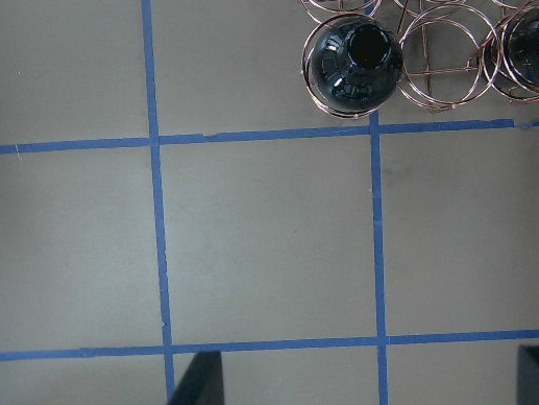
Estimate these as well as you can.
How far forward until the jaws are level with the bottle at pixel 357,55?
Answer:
approx. 0.128 m
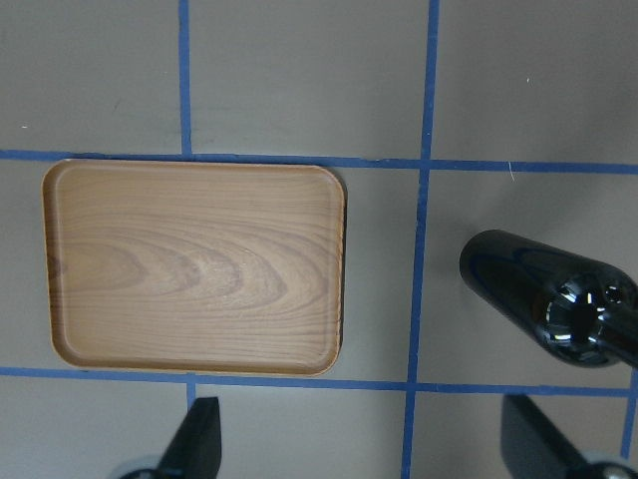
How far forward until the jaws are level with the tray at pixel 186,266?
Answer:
approx. 0.330 m
